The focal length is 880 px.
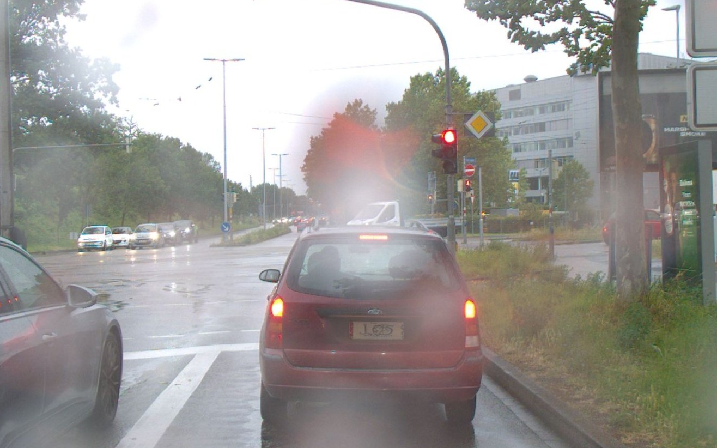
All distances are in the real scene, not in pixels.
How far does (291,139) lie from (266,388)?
1.66 metres

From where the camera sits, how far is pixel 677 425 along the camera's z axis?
6.98 metres

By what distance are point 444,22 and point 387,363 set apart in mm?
11591

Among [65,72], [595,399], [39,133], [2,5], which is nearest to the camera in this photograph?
[595,399]

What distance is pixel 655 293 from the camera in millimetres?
10273

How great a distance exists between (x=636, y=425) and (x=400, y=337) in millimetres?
2264

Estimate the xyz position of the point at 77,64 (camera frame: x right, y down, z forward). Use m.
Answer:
(-20.86, -11.28, 64.88)

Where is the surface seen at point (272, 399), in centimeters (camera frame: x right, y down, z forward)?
(-60, 115, 606)

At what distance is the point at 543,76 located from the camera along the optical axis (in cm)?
721

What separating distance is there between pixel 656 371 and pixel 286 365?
10.7 feet

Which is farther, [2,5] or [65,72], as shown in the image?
[65,72]

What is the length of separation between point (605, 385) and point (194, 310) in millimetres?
3479

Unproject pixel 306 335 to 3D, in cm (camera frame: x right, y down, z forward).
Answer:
(-36, 73, 607)

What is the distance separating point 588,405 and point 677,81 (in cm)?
251

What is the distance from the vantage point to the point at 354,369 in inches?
238

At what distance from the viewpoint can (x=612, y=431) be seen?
621cm

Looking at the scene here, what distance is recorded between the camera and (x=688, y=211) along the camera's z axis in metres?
7.00

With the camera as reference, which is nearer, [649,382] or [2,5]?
[649,382]

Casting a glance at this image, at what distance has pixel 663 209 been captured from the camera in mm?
7068

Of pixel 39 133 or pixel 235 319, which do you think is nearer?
pixel 235 319

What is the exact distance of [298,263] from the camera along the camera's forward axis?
616 centimetres

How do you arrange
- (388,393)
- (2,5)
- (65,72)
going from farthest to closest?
(65,72)
(2,5)
(388,393)

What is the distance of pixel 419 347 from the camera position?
6040mm
